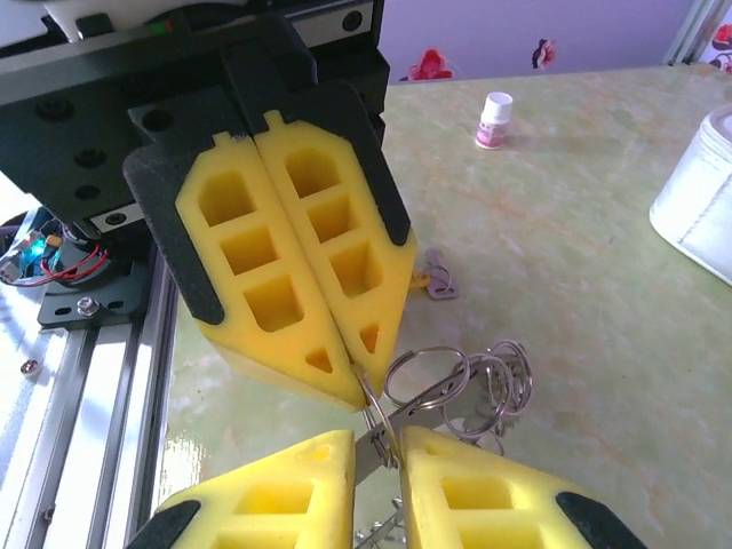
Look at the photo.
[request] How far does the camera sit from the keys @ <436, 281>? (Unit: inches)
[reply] 13.6
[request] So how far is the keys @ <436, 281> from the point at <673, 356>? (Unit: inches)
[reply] 6.7
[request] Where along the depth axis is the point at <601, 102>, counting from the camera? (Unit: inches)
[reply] 21.5
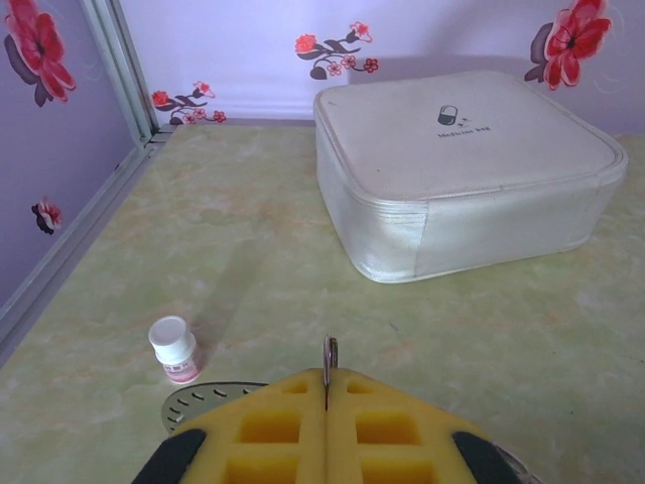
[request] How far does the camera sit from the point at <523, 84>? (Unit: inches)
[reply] 17.8
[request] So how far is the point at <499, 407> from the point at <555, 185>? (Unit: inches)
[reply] 7.2
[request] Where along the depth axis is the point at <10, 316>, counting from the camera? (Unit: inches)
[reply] 15.1
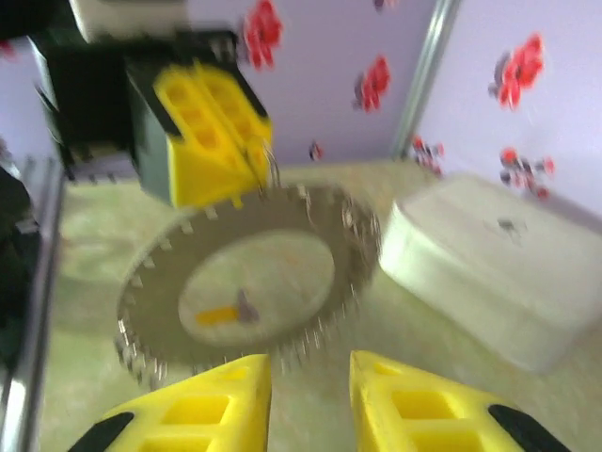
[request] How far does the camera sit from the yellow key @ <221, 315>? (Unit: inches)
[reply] 16.3
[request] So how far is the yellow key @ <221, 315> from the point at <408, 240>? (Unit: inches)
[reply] 9.8
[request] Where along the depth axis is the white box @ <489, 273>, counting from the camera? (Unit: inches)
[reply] 16.1
